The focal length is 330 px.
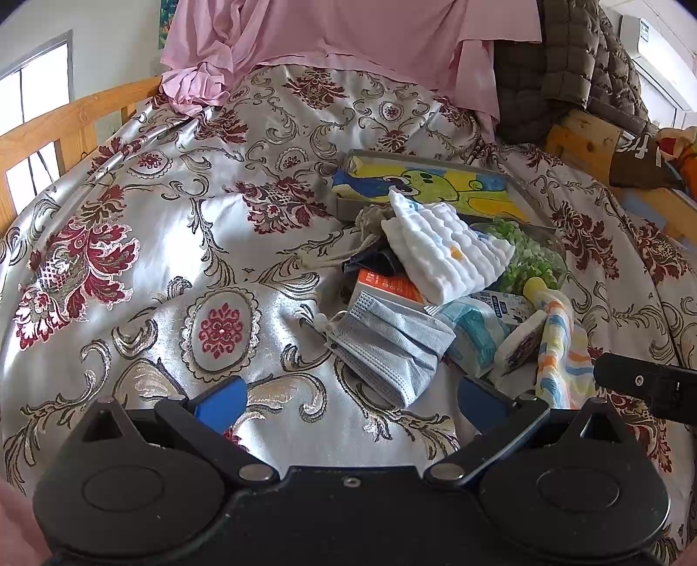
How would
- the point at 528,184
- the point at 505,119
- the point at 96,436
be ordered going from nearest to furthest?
1. the point at 96,436
2. the point at 528,184
3. the point at 505,119

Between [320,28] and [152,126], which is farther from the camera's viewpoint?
[320,28]

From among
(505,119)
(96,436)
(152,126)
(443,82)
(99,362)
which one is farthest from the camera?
(443,82)

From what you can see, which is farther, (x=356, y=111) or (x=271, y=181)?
(x=356, y=111)

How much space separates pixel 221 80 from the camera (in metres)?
0.723

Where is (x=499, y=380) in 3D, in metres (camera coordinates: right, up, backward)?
(0.131, -0.071, -0.265)

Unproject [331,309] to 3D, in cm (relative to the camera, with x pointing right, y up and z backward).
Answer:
(-2.0, -0.8, -30.7)

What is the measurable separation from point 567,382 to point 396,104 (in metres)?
0.731

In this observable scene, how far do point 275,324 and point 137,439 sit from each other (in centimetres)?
19.6

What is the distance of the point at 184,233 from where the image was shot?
306mm

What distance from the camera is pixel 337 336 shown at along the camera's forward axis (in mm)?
257

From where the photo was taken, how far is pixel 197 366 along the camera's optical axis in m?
0.223

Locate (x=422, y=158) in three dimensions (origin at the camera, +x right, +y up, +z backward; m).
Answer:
(0.149, 0.302, -0.633)

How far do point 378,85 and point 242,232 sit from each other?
0.627 metres

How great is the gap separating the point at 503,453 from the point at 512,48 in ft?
3.477

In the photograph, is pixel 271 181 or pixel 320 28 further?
pixel 320 28

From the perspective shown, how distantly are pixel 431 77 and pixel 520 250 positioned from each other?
2.975ft

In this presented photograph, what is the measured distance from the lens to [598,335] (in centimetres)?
31.4

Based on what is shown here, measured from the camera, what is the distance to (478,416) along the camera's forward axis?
0.372ft

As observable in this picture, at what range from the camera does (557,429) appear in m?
0.077

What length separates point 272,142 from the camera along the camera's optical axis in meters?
0.587

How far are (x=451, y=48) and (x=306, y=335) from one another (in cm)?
109.7

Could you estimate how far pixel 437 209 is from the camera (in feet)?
1.057
